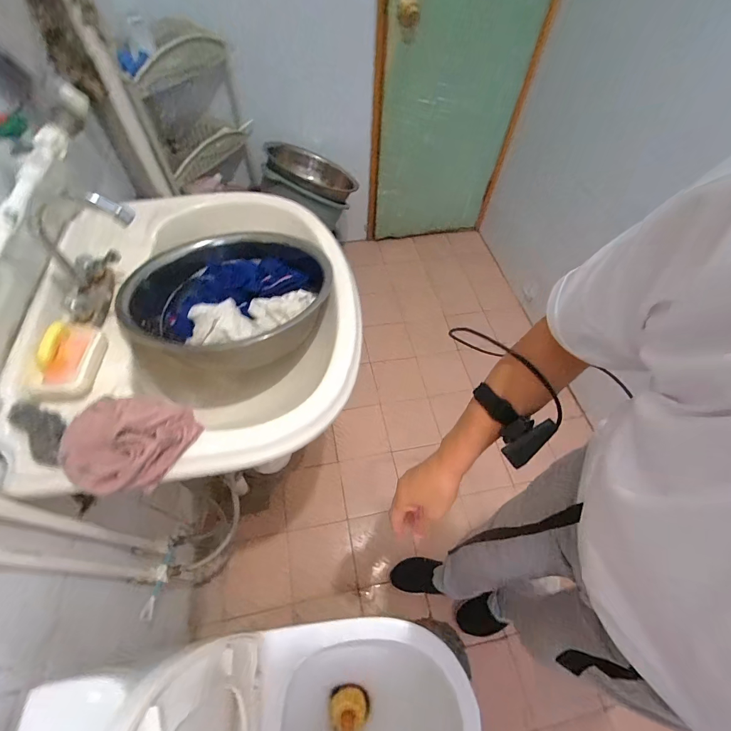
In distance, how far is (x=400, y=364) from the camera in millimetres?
1567

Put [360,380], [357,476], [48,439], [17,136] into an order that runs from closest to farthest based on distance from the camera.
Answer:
[48,439] < [17,136] < [357,476] < [360,380]

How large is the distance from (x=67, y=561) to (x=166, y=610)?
61.1cm

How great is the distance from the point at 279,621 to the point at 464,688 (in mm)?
618

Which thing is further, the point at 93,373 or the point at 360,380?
the point at 360,380

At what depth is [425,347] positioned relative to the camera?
1.566 metres

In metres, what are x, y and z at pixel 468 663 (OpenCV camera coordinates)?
(0.299, 0.864, 1.031)

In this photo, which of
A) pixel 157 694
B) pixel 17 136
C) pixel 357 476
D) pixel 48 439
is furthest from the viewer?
pixel 357 476

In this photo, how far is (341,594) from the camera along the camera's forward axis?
1140mm

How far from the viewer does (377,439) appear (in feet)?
4.623

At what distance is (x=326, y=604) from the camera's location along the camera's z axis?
44.06 inches

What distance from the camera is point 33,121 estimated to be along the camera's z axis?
1.998ft

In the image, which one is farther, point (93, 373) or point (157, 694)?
point (93, 373)

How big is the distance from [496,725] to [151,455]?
1.179 meters

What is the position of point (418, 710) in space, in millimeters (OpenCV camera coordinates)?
(130, 847, 873)

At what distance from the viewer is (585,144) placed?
32.1cm

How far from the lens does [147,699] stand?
420 mm

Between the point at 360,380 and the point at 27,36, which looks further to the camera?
the point at 360,380

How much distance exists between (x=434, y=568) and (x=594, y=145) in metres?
1.172

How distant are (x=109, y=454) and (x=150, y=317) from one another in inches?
14.42

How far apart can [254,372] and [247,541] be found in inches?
31.93

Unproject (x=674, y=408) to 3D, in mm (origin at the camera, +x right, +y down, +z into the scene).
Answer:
(192, 27, 220)

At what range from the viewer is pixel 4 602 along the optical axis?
55.8 centimetres
